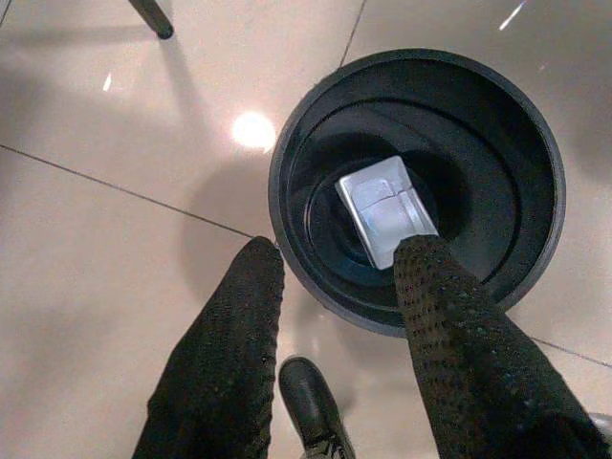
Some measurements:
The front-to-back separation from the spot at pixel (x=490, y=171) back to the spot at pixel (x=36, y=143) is 19 centimeters.
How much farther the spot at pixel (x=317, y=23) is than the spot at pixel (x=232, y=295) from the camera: 53 centimeters.
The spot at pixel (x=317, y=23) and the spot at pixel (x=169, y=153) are 31 centimeters apart.
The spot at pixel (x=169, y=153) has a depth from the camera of 59 centimeters.
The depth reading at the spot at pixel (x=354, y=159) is 52 centimeters.
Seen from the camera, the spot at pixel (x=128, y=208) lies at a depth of 59 centimeters.
